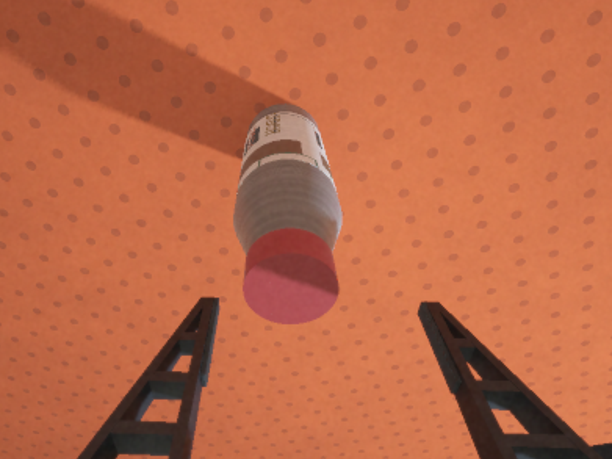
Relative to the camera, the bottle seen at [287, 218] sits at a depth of 13 cm.
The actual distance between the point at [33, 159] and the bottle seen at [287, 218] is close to 19 cm.
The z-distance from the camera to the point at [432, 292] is 30 cm.
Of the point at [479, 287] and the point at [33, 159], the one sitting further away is the point at [479, 287].
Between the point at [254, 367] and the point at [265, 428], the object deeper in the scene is the point at [265, 428].
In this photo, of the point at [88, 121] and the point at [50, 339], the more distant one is the point at [50, 339].
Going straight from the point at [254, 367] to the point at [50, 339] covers 18 cm.
